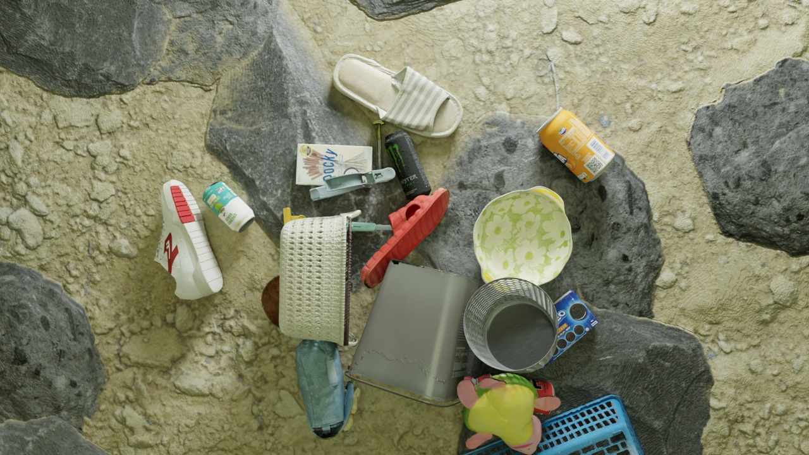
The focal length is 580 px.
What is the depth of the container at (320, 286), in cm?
106.9
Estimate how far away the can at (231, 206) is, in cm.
114.5
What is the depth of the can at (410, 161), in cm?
113.8
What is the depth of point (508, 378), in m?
1.099
